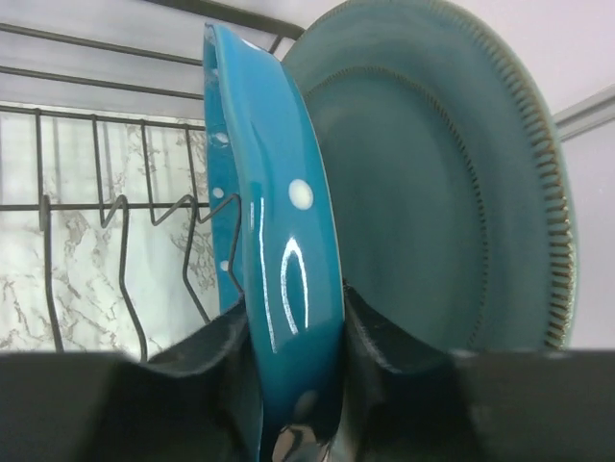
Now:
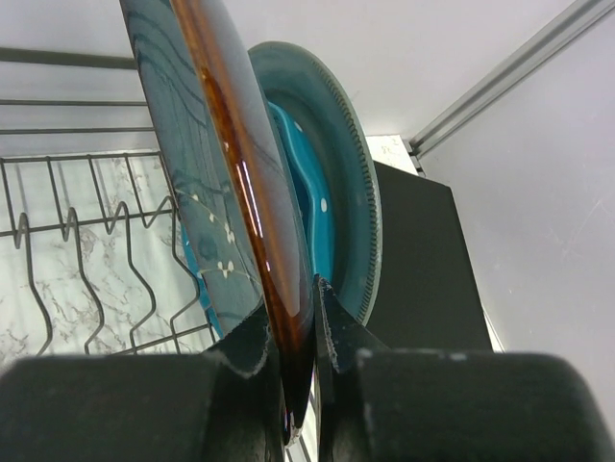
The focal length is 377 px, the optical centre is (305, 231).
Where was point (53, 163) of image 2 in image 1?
[45, 118]
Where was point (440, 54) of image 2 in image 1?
[559, 61]
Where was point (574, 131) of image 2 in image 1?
out of view
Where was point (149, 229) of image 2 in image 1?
[158, 227]
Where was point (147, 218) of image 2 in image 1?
[157, 212]
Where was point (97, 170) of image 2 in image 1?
[103, 137]
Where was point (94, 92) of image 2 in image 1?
[111, 32]
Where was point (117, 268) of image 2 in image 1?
[109, 270]
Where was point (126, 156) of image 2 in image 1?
[143, 123]
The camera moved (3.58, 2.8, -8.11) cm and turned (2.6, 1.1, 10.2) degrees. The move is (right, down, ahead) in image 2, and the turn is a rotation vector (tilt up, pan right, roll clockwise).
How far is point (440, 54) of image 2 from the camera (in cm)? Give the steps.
Same point in image 1: (559, 61)
Lens distortion: small
Corrected for the turn = (559, 61) rotated by (-2.6, -1.1, -10.2) degrees = (512, 43)
Shift in x = 512 - 440 = 72 px
Pixels from centre = 512 - 305 = 207 px
Depth = (focal length * move right - pixels from centre * move ahead) / shift = (377 * 3.58 - 207 * (-8.11)) / 72 = (1349.66 - (-1678.77)) / 72 = 3028.43 / 72 = 42.1 cm
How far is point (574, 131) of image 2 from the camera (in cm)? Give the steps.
Same point in image 1: out of view, so can't triangulate
Estimated depth: about 45.5 cm
